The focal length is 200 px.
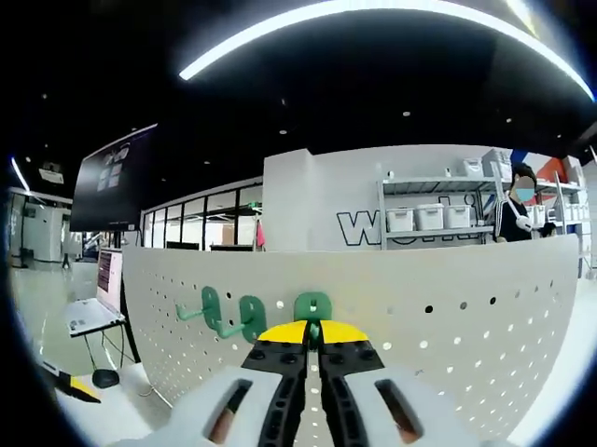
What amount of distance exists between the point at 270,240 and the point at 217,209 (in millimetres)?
2018

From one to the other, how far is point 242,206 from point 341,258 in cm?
388.6

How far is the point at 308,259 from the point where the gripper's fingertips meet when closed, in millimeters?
37

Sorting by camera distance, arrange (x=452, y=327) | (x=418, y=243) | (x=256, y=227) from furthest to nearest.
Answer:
1. (x=256, y=227)
2. (x=418, y=243)
3. (x=452, y=327)

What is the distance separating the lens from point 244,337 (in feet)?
0.477

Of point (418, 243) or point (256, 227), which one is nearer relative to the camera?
point (418, 243)

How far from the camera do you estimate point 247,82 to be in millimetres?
1699

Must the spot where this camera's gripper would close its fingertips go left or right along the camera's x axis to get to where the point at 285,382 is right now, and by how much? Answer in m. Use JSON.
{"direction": "left", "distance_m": 0.019}

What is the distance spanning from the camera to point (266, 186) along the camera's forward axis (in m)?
2.898

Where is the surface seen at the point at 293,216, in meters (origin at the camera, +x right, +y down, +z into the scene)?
(-0.222, -0.167, 2.691)

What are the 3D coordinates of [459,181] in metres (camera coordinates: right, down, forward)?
(1.722, -0.549, 1.743)

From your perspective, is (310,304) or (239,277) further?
(239,277)

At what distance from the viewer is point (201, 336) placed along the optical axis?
0.166m

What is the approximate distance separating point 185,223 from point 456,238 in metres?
5.634

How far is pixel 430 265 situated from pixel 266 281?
115mm

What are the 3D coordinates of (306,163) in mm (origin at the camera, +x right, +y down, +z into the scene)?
(-46, -949, 2757)

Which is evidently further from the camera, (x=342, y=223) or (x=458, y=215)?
(x=342, y=223)

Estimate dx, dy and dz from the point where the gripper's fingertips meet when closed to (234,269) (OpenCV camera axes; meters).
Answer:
(-0.074, -0.021, 0.026)

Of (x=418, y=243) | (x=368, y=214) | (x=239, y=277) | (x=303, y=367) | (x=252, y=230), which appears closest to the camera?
(x=303, y=367)

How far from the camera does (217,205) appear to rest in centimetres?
401.2

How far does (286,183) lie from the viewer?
2789 mm

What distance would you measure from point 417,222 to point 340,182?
3.981 ft

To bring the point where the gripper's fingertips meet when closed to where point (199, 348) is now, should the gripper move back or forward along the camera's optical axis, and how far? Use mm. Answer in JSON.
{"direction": "forward", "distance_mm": 40}

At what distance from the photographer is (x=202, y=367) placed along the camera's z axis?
0.166m

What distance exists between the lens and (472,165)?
165.2 centimetres

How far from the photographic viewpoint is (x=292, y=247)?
8.681 feet

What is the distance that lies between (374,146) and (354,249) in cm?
153.3
